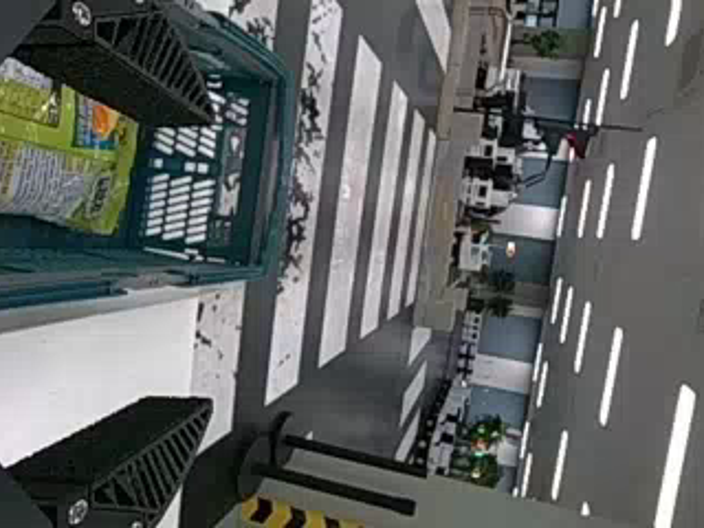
> At what distance from the camera does pixel (159, 313) appear in metres? Round it.
Approximately 0.6 meters.
> Which one is farther, camera-wise: pixel (304, 344) or the green snack bag @ (64, 163)?
Pixel (304, 344).
> Need the farther of pixel (520, 265) and pixel (302, 104) from the camera.
Pixel (520, 265).
> Is pixel (69, 401) out past 0.7 meters from the camera? Answer yes or no.
No.
> What's the depth of pixel (320, 97) in this frame in metres? Round it.
Approximately 2.7 meters.
